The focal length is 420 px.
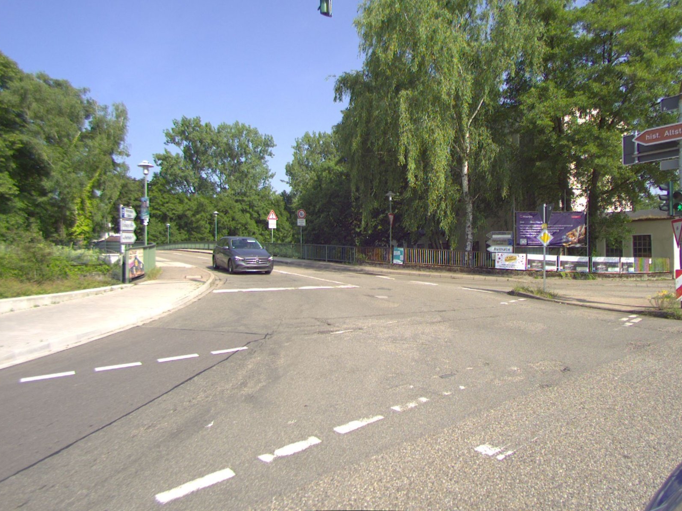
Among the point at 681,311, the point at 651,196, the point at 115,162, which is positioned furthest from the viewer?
the point at 115,162

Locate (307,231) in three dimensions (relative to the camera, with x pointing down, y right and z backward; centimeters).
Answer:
(-175, -243, -3167)

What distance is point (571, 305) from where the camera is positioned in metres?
11.0

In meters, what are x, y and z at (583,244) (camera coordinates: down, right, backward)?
(-0.51, 12.08, -20.62)

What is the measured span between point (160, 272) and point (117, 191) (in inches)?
1241

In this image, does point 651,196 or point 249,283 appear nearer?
point 249,283

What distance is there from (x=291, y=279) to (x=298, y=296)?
4.24m

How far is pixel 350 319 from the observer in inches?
342

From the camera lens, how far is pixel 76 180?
36.9 metres

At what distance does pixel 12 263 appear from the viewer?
1116cm

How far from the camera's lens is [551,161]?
61.4ft

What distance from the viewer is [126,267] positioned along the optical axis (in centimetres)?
1237

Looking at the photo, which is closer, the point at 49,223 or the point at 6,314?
the point at 6,314

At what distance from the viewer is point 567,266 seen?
795 inches

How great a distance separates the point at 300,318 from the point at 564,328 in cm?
521

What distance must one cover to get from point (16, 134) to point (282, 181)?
70.0 ft

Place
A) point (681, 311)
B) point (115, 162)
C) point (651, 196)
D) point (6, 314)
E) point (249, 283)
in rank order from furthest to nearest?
point (115, 162)
point (651, 196)
point (249, 283)
point (681, 311)
point (6, 314)

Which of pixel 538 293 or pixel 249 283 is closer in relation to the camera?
pixel 538 293

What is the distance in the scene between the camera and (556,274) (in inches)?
793

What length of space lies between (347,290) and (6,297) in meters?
8.07

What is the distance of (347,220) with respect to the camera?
3563 cm

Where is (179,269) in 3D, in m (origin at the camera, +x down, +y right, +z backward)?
(0.54, -6.45, -17.27)

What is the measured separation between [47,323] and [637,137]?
13.6 m
